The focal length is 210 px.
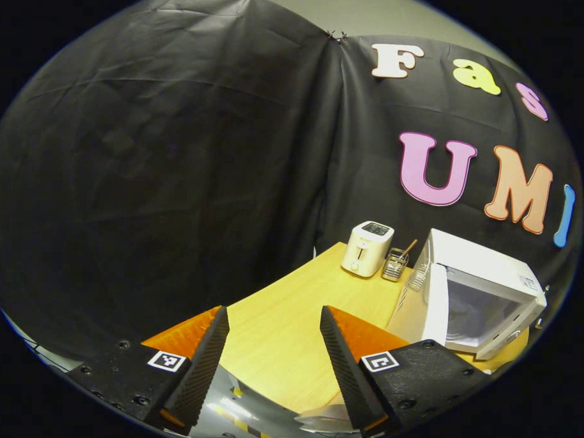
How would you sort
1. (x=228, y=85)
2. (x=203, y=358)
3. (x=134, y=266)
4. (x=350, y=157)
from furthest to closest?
(x=350, y=157) → (x=228, y=85) → (x=134, y=266) → (x=203, y=358)

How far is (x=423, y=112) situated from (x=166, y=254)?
1.057 metres

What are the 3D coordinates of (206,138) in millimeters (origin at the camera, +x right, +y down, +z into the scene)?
(-211, -231, 442)

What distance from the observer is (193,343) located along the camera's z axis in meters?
0.079

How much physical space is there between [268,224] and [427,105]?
0.862m

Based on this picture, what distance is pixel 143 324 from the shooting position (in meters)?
0.401

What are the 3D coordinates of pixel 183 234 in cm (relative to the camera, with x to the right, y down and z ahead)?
(-27.1, 4.3, 45.9)

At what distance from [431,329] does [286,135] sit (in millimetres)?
709

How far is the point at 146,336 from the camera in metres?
0.409

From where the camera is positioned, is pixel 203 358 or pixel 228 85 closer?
pixel 203 358

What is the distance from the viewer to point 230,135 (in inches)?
19.50

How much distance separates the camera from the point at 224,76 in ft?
1.357

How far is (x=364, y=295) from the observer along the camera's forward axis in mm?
527

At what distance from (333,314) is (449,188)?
0.775m

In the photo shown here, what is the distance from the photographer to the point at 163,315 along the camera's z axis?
1.476 ft

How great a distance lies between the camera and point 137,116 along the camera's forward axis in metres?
0.289

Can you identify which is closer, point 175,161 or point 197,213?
point 175,161

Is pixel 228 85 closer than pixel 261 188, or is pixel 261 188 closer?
pixel 228 85

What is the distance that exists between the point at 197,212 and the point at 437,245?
0.573 m

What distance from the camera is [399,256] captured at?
2.077 ft

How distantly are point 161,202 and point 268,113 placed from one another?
1.458ft

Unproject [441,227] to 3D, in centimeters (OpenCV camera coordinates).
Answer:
(58.8, 3.7, 64.4)

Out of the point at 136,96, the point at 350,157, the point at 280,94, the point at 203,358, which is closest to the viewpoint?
the point at 203,358
